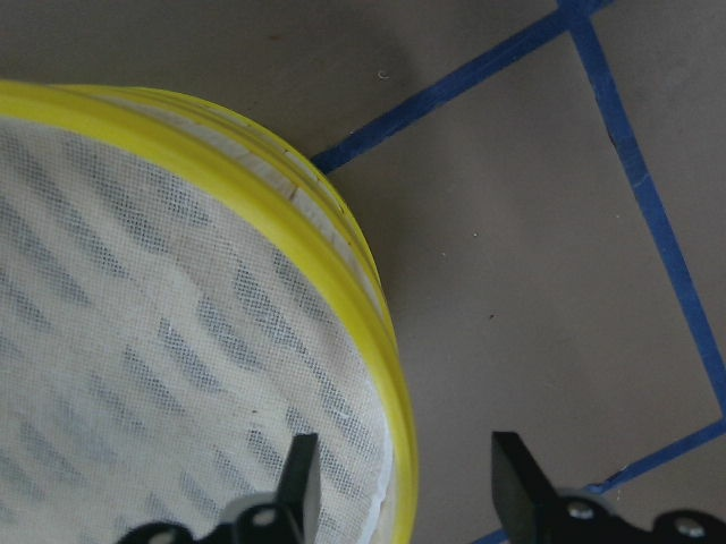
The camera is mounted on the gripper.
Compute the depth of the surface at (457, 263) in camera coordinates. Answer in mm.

Measured from the camera, the surface at (457, 263) is 260 millimetres away.

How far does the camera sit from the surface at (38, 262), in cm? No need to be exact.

The range from the camera to the surface at (38, 262) is 16 centimetres.

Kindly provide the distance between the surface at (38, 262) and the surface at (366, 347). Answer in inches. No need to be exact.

Taking depth into account, the surface at (38, 262) and the surface at (366, 347) are 4 inches apart.

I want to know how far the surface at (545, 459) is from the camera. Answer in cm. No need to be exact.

The range from the camera to the surface at (545, 459) is 30 centimetres.

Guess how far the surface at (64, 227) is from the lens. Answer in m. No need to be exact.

In this image, the depth of the surface at (64, 227) is roughly 0.16 metres.

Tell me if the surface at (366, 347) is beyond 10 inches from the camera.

No

